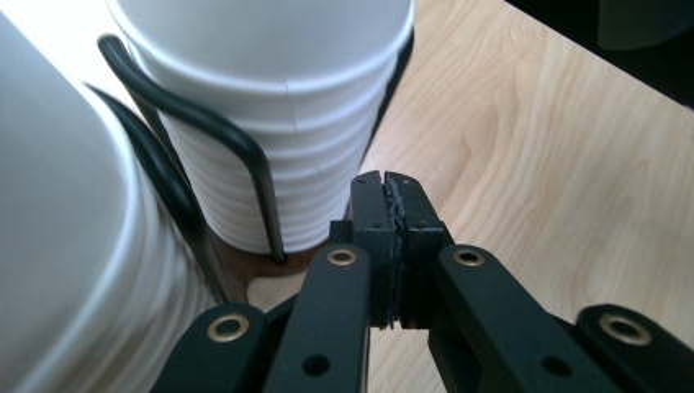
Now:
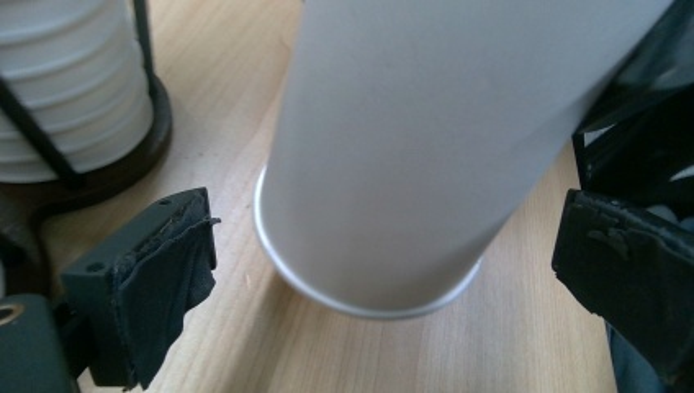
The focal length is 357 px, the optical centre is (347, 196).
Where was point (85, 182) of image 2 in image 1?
[287, 260]
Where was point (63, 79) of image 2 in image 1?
[308, 208]
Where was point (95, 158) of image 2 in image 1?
[300, 245]
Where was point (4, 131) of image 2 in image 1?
[257, 231]
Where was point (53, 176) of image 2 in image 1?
[268, 251]
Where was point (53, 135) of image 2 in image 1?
[284, 235]
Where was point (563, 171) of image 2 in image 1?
out of view
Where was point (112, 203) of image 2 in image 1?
[298, 277]
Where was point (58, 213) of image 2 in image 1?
[261, 277]
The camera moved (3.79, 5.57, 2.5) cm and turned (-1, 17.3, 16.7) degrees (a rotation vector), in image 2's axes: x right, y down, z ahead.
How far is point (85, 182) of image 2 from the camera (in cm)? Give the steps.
In image 1: (287, 260)
Lens distortion: small
With the camera's turn undone = (287, 260) rotated by (1, -17.3, -16.7) degrees = (192, 292)
Disparity in y = 292 − 182 = 110 px
Pixels from centre = 292 − 196 = 96 px
Depth = (focal length × move down − pixels from centre × move ahead) ÷ disparity = (357 × 5.57 − 96 × 2.5) ÷ 110 = (1988.49 − 240) ÷ 110 = 1748.49 ÷ 110 = 15.9 cm
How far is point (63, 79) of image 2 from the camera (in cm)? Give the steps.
In image 1: (308, 208)
Lens distortion: small
With the camera's turn undone = (308, 208) rotated by (1, -17.3, -16.7) degrees = (198, 231)
Disparity in y = 231 − 79 = 152 px
Pixels from centre = 231 − 196 = 35 px
Depth = (focal length × move down − pixels from centre × move ahead) ÷ disparity = (357 × 5.57 − 35 × 2.5) ÷ 152 = (1988.49 − 87.5) ÷ 152 = 1900.99 ÷ 152 = 12.5 cm
